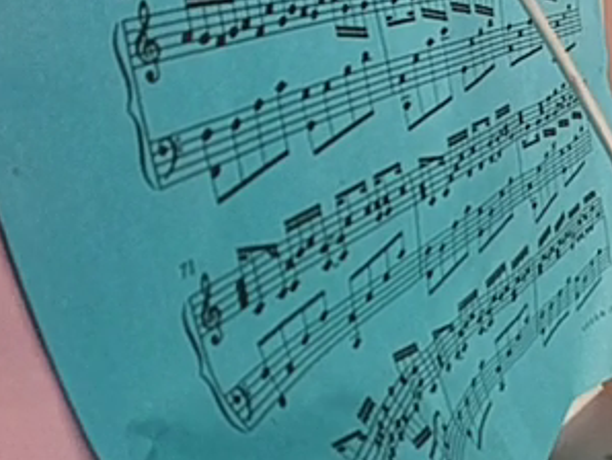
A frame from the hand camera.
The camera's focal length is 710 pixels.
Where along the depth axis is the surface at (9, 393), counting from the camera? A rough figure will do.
~8 cm
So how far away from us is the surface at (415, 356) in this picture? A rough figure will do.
~14 cm
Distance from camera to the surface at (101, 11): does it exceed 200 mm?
no
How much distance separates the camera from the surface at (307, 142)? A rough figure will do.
~11 cm
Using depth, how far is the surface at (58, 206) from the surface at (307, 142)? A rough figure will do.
~4 cm
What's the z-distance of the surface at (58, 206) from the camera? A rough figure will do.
~8 cm
